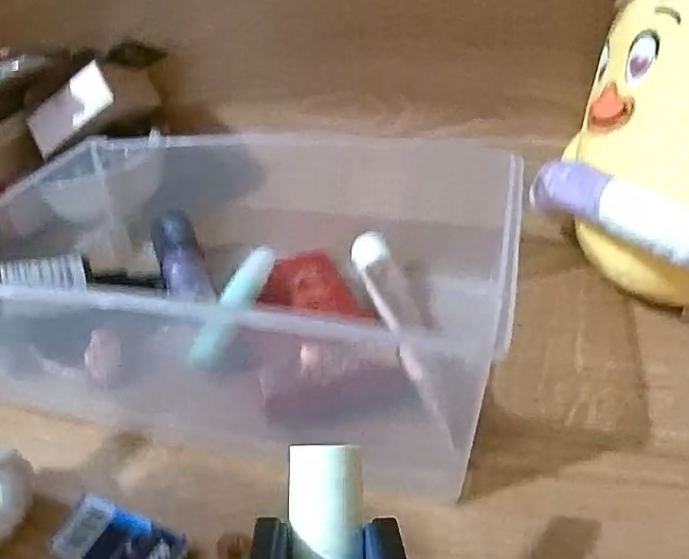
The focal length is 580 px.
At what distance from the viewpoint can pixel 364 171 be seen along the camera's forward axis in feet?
0.996

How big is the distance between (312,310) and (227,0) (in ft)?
0.812

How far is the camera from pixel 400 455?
0.186 metres

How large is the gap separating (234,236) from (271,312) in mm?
187

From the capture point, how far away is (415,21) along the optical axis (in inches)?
14.37

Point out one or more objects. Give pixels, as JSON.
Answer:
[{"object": "clear bin", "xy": [480, 370]}]

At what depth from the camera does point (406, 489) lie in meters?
0.196

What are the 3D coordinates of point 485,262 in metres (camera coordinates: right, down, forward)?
(0.076, -0.010, 0.310)

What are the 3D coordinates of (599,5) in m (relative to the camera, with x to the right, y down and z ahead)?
(0.164, -0.186, 0.328)

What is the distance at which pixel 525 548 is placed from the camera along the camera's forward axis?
0.174 metres

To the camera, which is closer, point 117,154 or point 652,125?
point 652,125

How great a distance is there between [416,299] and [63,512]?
197 millimetres

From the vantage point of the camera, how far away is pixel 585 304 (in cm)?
29.6

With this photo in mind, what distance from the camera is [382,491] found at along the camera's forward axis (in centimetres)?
19.9

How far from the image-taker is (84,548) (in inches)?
6.79

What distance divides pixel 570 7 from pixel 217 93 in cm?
25.4

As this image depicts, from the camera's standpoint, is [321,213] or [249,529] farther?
[321,213]

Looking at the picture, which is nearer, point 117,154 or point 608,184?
point 608,184
